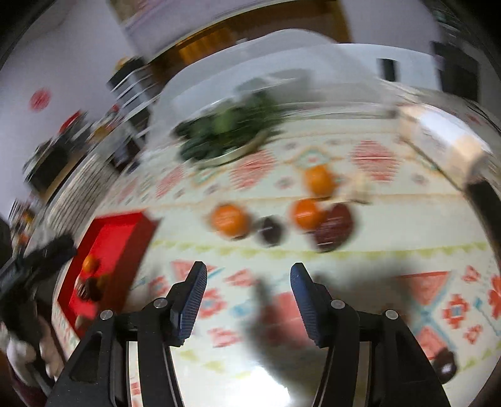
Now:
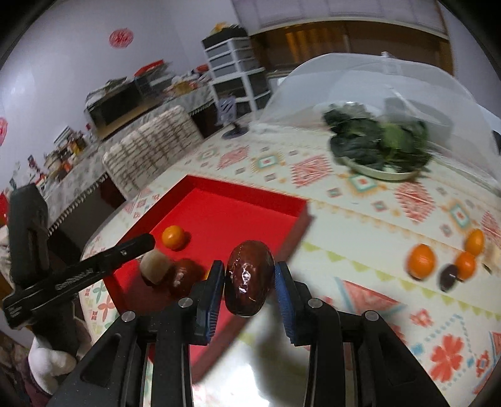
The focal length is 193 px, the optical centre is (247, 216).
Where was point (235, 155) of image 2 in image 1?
[129, 188]
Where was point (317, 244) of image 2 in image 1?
[159, 239]
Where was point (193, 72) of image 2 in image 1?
[108, 114]
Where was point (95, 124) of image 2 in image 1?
[37, 190]
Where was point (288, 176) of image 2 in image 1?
[155, 192]
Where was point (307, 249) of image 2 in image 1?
[153, 246]
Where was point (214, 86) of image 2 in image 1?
[129, 121]
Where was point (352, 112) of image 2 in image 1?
[220, 109]
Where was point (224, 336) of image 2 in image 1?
hidden
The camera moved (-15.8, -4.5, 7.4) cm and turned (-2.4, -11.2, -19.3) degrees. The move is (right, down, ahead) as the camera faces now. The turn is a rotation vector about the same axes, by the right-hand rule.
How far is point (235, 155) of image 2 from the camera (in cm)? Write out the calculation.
In image 1: (129, 188)
Lens distortion: too large to triangulate
Estimated depth ≈ 41.8 cm
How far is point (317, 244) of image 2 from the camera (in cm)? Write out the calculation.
In image 1: (159, 239)
Lens distortion: too large to triangulate
Estimated depth ≈ 20.8 cm
